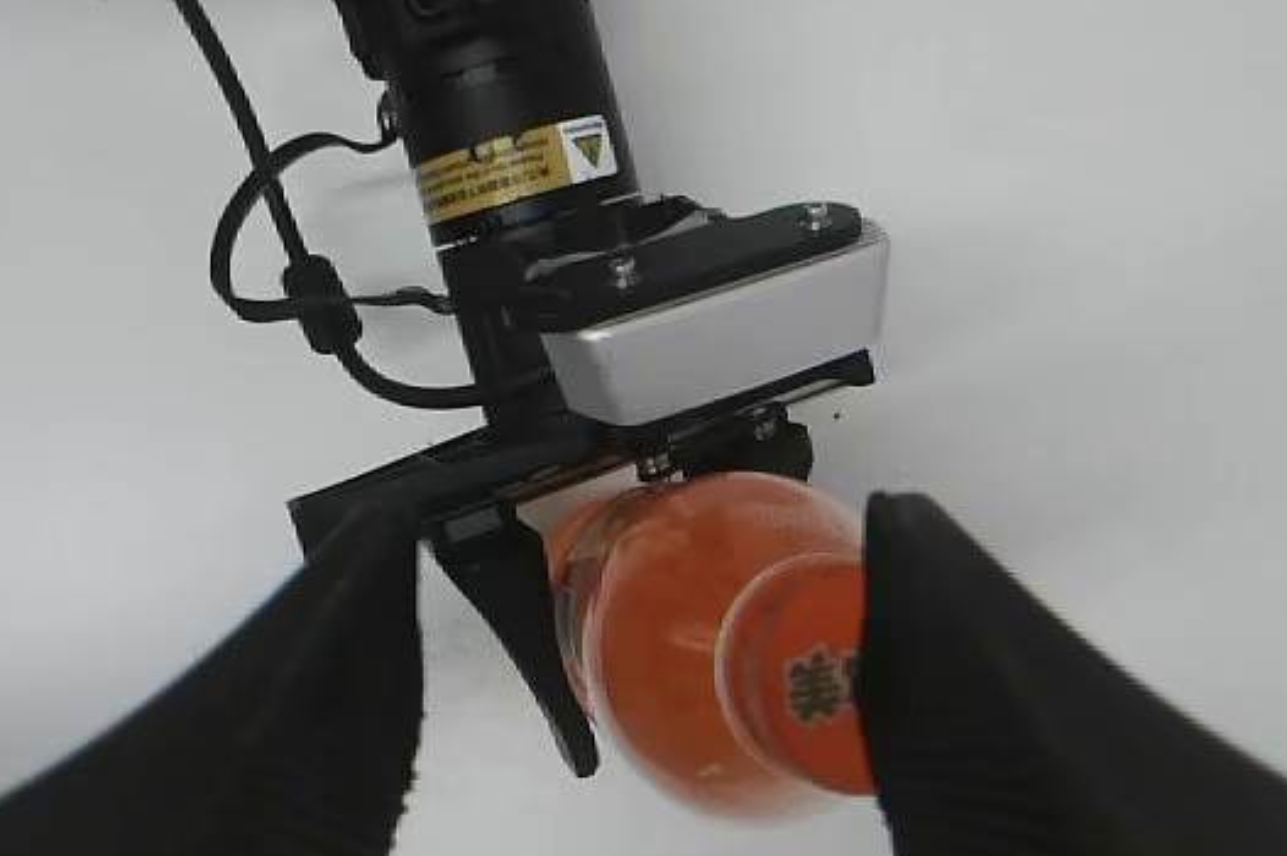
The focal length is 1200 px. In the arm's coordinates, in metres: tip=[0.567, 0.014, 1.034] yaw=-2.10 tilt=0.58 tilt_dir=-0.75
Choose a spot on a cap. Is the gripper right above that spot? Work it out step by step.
Cap: pixel (793, 651)
Going straight down, the gripper lands at: (550, 555)
Error right in the image ≈ 0.021 m
Error up in the image ≈ -0.008 m
Image right, in the arm's axes = (cos(yaw), sin(yaw)) = (cos(-2.10), sin(-2.10)) = (-0.505, -0.863)
Image up, in the arm's axes = (-sin(yaw), cos(yaw)) = (0.863, -0.505)
Move = error right * image right + error up * image up = 0.021 * (-0.505, -0.863) + (-0.008) * (0.863, -0.505) = (-0.018, -0.014) m
Goal = tip + move = (0.567, 0.014) + (-0.018, -0.014) = (0.549, 0.000) m
Length of the move = sqrt((-0.018)^2 + (-0.014)^2) = 0.023 m
Lined up (within 0.02 m)? 0.023 >= 0.02, so no
